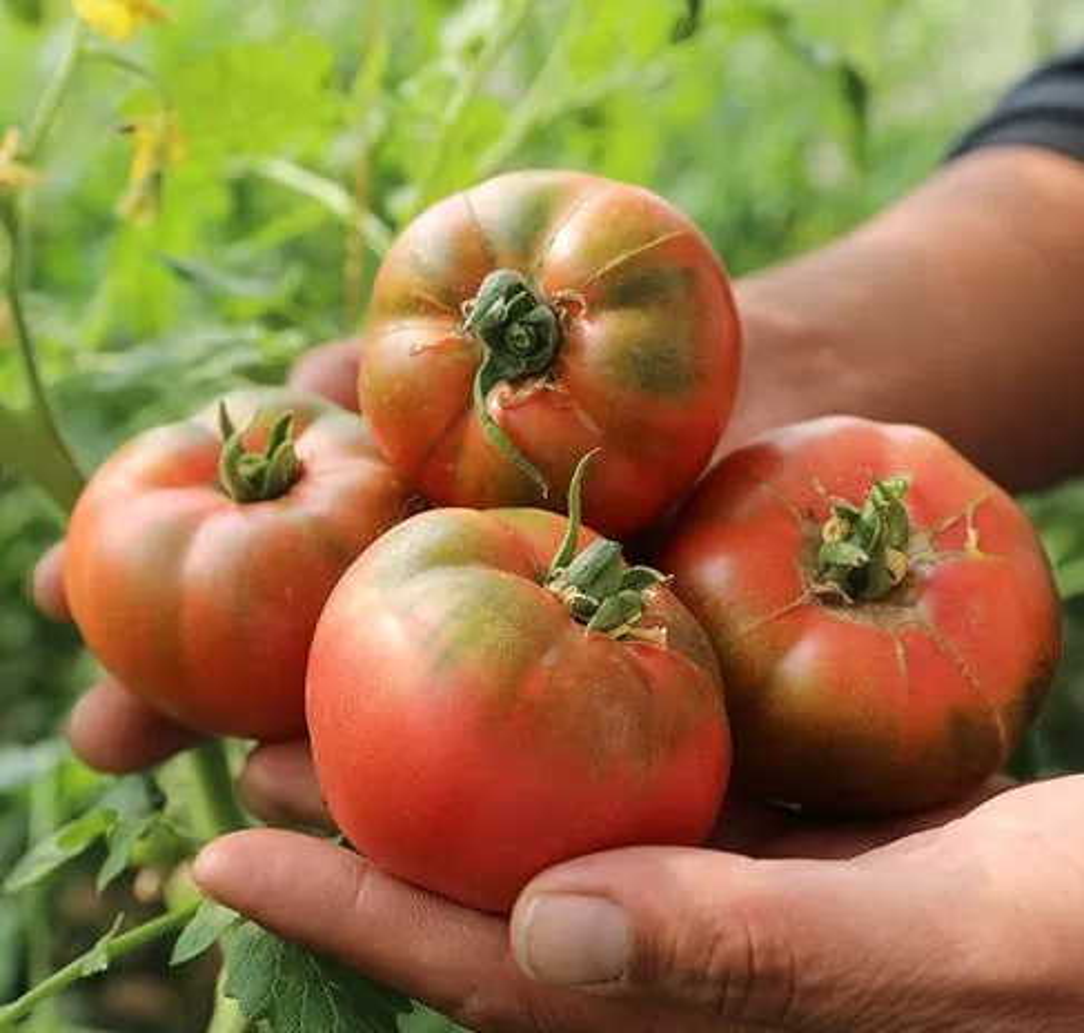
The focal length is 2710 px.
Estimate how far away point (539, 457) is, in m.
0.551
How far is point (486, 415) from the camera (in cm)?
53.7
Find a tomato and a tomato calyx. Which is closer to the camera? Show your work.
Tomato: pixel (508, 704), depth ≈ 49.4 cm
Tomato calyx: pixel (510, 348), depth ≈ 54.7 cm
Comparison: 49.4 < 54.7
Closer: tomato
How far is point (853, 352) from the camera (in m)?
0.780
